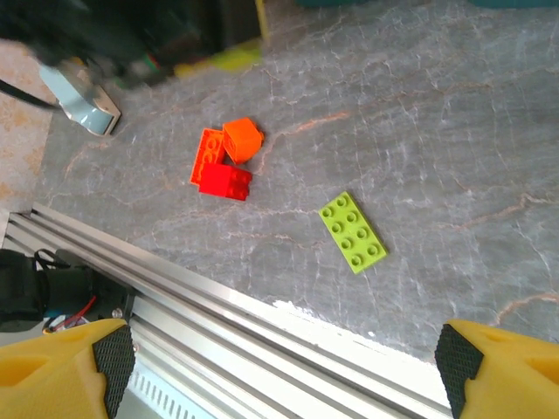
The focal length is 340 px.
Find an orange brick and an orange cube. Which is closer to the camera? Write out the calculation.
Orange brick: pixel (212, 147), depth ≈ 38.1 cm
Orange cube: pixel (243, 137), depth ≈ 33.9 cm
Comparison: 33.9 < 38.1
Closer: orange cube
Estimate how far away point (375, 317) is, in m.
0.28
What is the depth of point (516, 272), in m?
0.23
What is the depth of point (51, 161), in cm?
59.2
